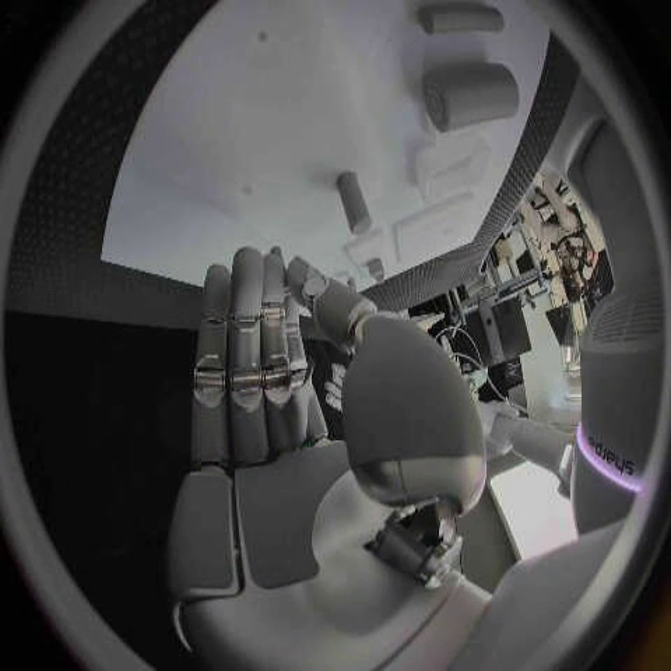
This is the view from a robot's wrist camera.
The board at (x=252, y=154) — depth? The board at (x=252, y=154) is at a depth of 3.4 inches.
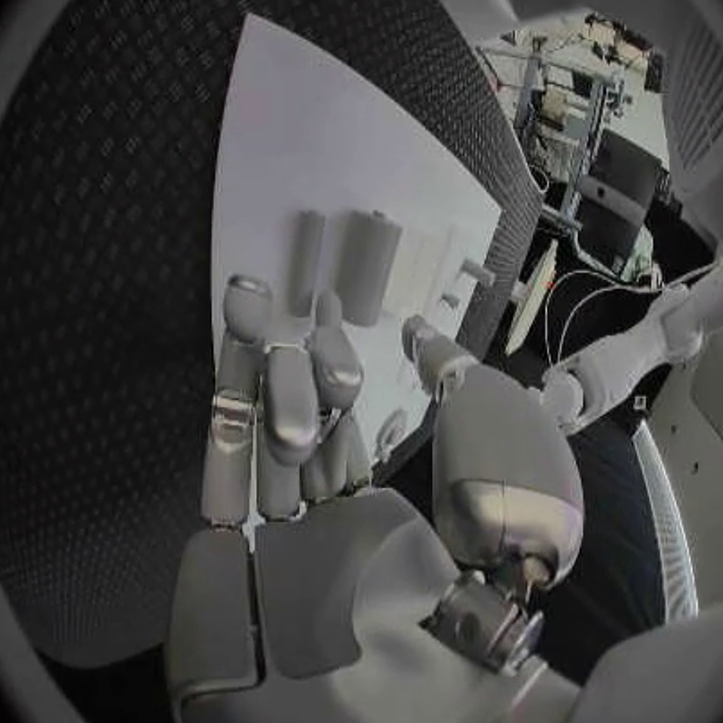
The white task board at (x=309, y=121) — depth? The white task board at (x=309, y=121) is at a depth of 4.0 inches.
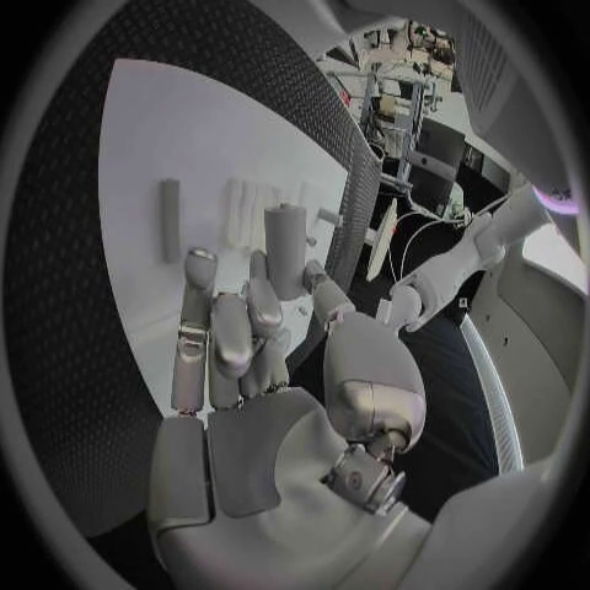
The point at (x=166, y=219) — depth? The point at (x=166, y=219) is at a depth of 3.8 inches.
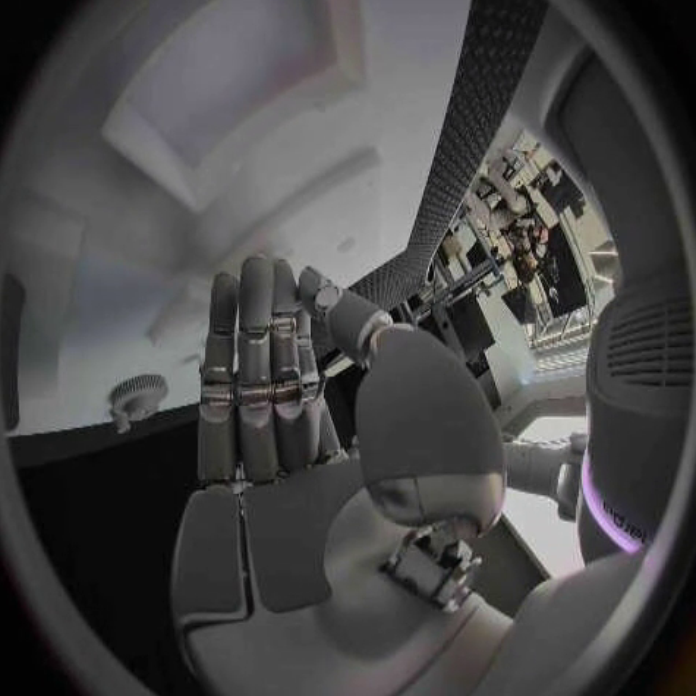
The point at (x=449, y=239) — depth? The point at (x=449, y=239) is at a depth of 46.1 inches.
